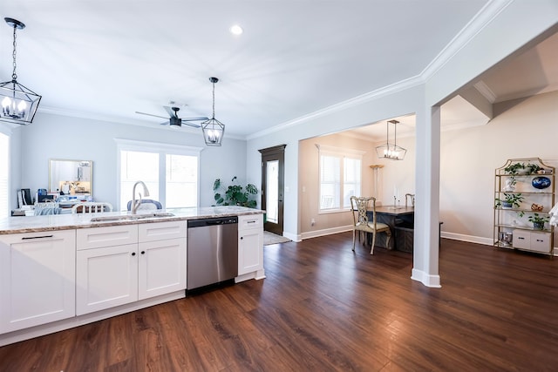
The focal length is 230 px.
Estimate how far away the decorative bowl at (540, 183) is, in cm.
431.2
